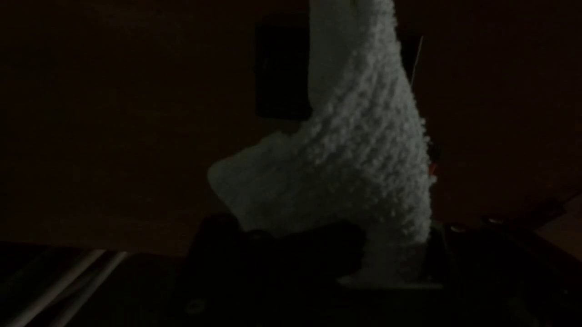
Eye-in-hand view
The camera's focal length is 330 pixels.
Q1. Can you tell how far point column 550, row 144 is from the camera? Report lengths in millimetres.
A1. It's roughly 451 millimetres from the lens.

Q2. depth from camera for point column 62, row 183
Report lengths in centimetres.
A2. Looks like 51.4 centimetres.

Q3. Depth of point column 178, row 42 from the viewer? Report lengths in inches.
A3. It's roughly 15.9 inches from the lens.

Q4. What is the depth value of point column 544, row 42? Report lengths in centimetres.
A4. Maybe 38.8 centimetres.

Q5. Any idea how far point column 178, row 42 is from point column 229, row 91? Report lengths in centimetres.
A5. I'd say 8.2 centimetres.

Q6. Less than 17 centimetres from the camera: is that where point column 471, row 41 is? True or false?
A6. False

